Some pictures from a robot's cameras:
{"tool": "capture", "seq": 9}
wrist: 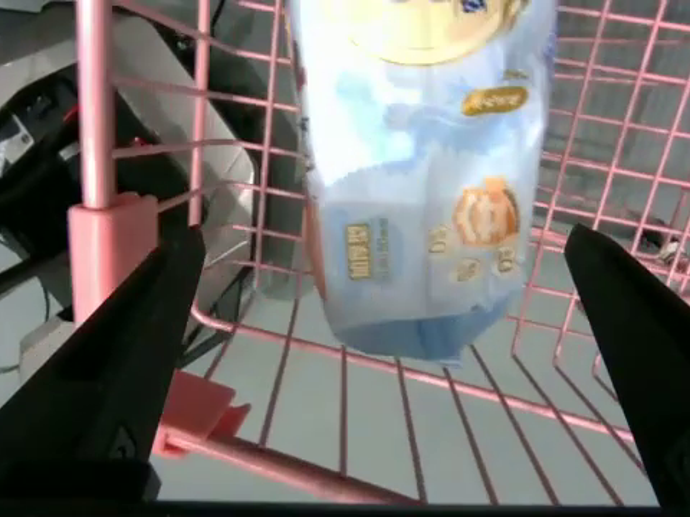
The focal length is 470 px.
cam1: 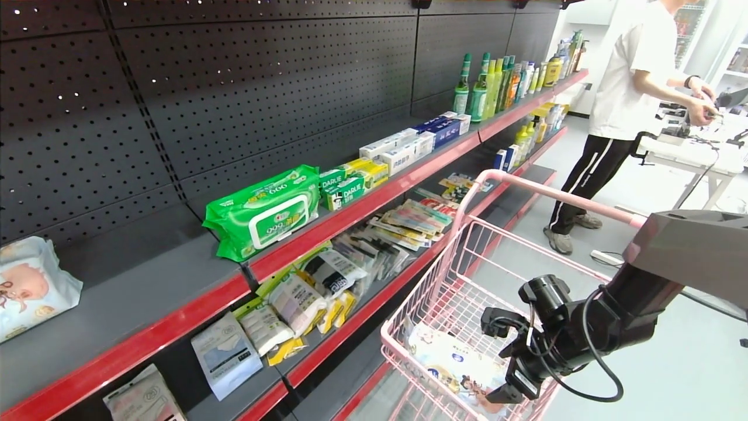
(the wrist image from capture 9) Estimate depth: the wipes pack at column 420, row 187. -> 5.5 inches
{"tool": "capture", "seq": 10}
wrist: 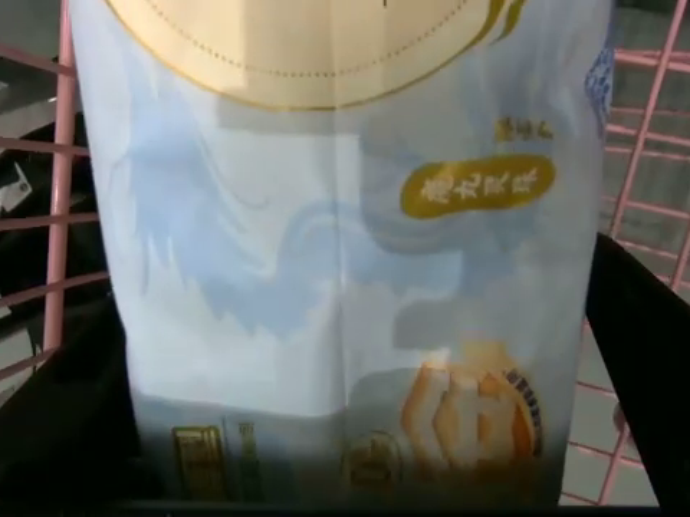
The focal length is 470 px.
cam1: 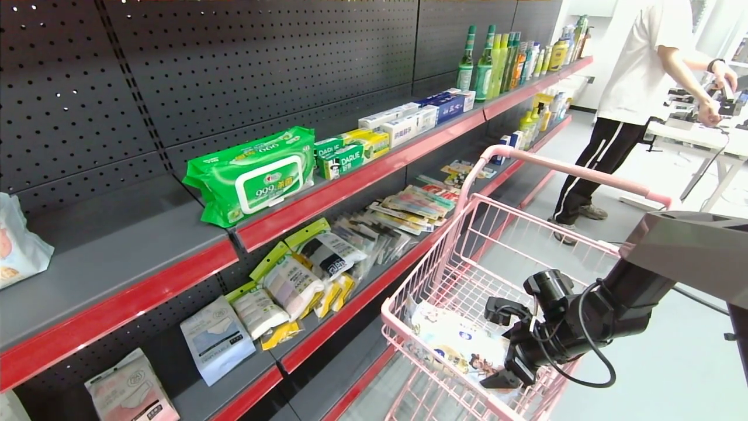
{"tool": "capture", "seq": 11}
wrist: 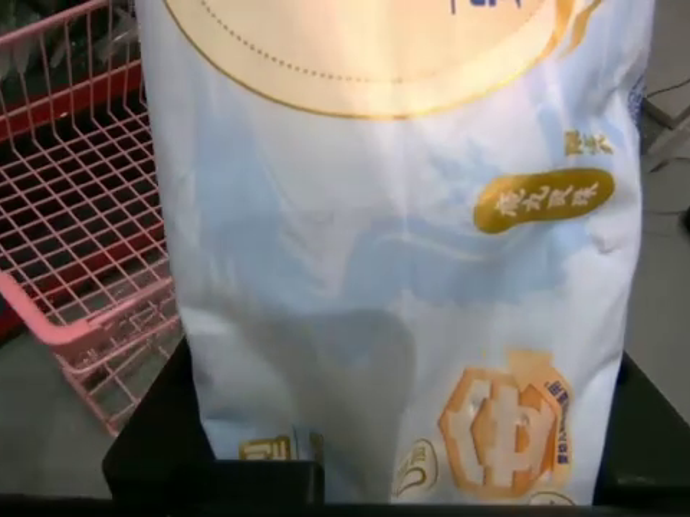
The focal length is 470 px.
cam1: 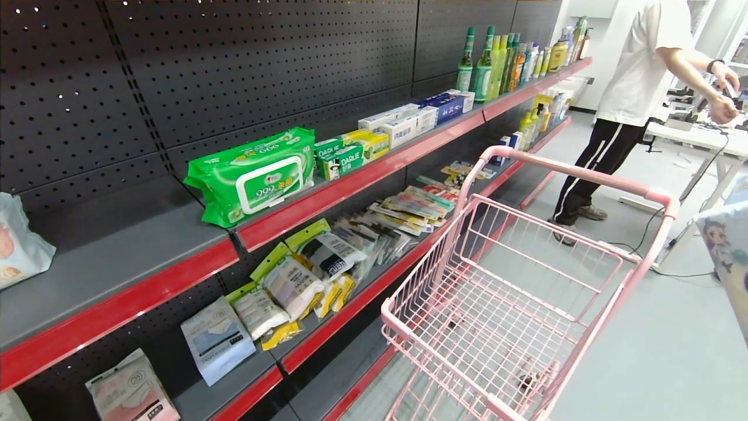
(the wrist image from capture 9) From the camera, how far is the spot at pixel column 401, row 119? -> 5.2 inches
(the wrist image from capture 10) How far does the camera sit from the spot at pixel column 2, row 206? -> 27.8 inches
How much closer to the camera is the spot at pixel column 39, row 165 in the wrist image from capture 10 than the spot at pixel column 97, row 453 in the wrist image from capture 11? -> 9.7 inches
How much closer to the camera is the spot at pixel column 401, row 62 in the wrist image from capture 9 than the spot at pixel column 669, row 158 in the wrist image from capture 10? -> 19.6 inches
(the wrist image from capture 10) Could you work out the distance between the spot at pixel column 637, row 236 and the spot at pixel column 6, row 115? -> 34.6 inches
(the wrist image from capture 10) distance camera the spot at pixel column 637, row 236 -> 25.6 inches
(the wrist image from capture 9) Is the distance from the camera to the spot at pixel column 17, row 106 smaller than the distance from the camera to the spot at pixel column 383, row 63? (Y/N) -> N
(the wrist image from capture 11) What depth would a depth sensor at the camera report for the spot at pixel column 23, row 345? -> 38.0 inches
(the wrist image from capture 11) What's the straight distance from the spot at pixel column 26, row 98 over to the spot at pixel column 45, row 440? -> 25.3 inches
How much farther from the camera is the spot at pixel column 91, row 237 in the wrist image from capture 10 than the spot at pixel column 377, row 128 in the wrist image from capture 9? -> 20.1 inches
